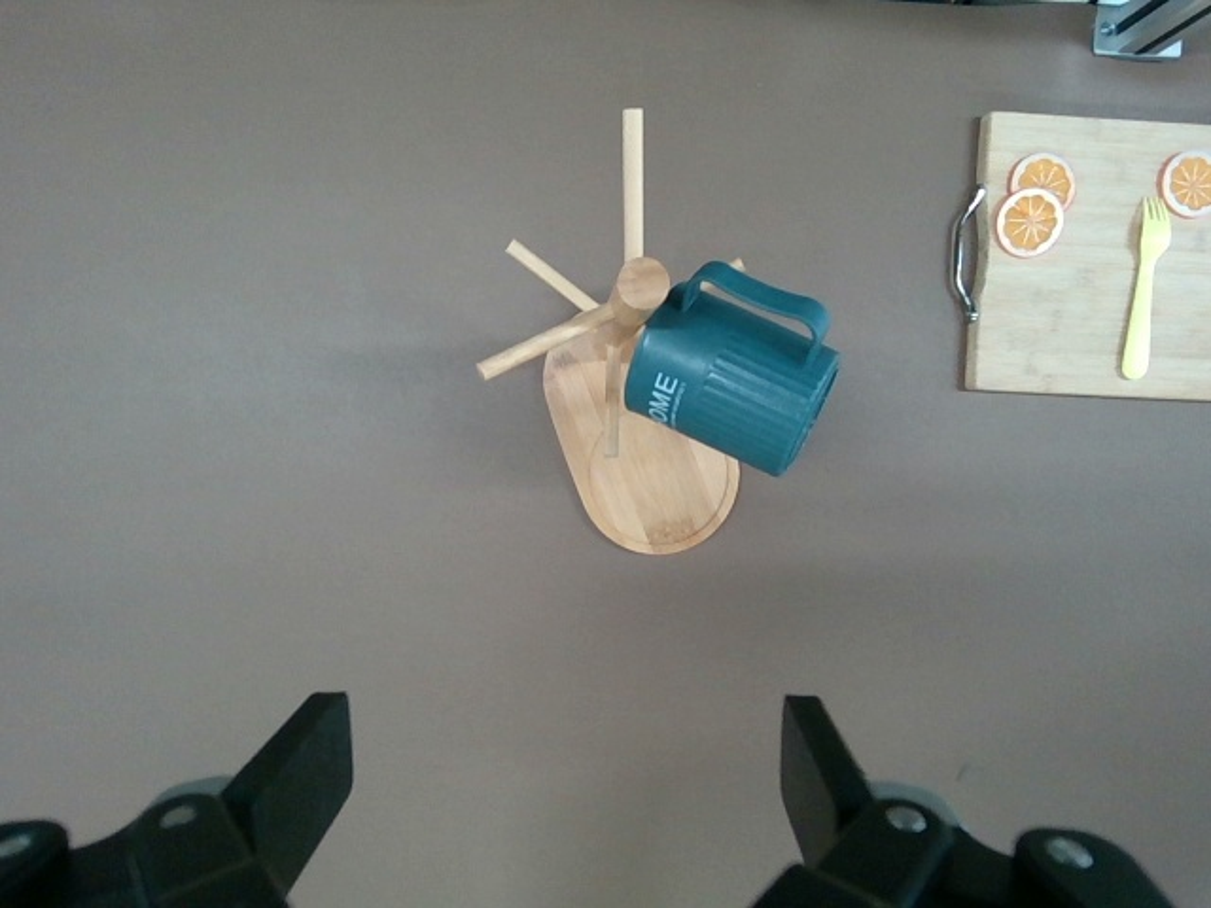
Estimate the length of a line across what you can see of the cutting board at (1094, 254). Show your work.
Real size ≈ 23.6 cm
Endpoints: (1087, 394), (1102, 120)
Size in pixels = √((1102 - 1087)² + (394 - 120)²) = 274 px
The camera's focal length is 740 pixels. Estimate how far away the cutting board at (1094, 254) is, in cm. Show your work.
Depth = focal length × real size / size in pixels = 740 × 23.6 / 274 = 63.7 cm
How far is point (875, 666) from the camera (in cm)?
65.7
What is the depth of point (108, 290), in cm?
58.9
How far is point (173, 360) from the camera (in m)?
0.596
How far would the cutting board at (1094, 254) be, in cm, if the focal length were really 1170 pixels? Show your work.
Depth = focal length × real size / size in pixels = 1170 × 23.6 / 274 = 100.8 cm
